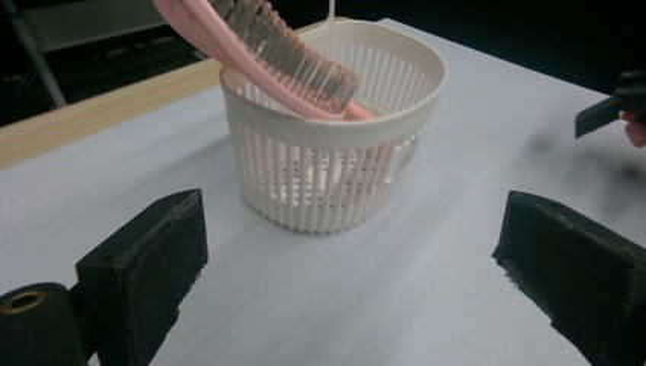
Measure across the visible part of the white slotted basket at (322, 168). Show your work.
Physical span ~ 12.4 cm
Opposite edges: (234, 146), (432, 108)
Span in pixels = sqrt((432 - 234)**2 + (146 - 108)**2) = 202 px
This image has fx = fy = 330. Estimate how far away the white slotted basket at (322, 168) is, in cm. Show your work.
Depth = focal length * physical span / span in pixels = 330 * 12.4 / 202 = 20.3 cm
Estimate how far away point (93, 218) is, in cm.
23.6
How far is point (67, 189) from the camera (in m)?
0.25
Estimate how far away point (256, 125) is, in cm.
18.3
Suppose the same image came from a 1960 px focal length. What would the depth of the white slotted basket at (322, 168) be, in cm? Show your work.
Depth = focal length * physical span / span in pixels = 1960 * 12.4 / 202 = 120.3 cm
